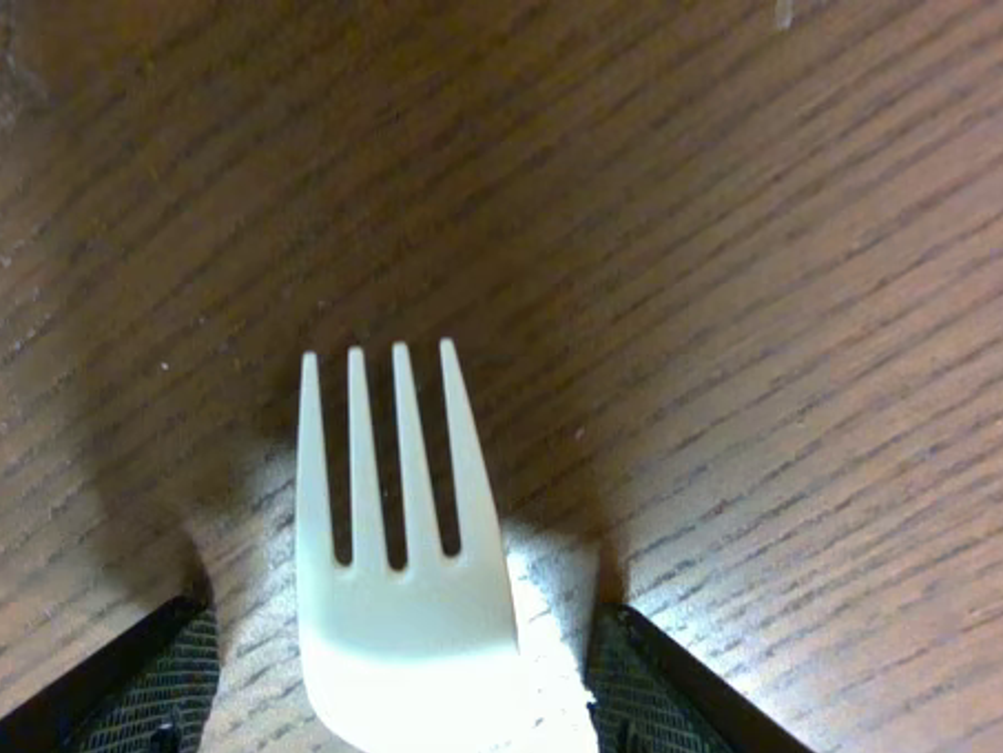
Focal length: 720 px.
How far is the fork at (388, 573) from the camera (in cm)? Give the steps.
True size ≈ 2.3 cm
Endpoints: (297, 584), (503, 560)
Size in pixels = √((503 − 297)² + (584 − 560)²) = 207 px
Distance from the camera = focal length × true size / size in pixels = 720 × 2.3 / 207 = 8.0 cm
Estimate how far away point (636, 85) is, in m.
0.070
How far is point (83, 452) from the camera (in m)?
0.086
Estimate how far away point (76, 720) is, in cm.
6.7
